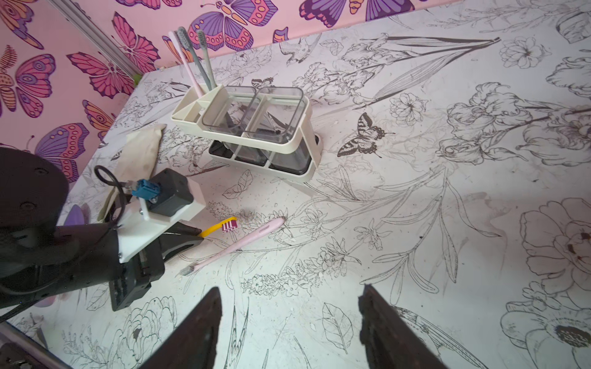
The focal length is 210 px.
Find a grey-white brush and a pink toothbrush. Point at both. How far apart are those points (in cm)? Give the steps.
Grey-white brush: pixel (200, 32), depth ~ 29.4 cm
Pink toothbrush: pixel (275, 223), depth ~ 31.7 cm
Offset in the image plane ~ 27.7 cm
Depth offset = 31.7 - 29.4 = 2.3 cm
Total distance = sqrt(offset in the image plane**2 + depth offset**2) = sqrt(27.7**2 + 2.3**2) = 27.8 cm
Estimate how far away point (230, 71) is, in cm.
55.9
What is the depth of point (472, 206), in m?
0.253
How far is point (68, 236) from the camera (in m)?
0.183
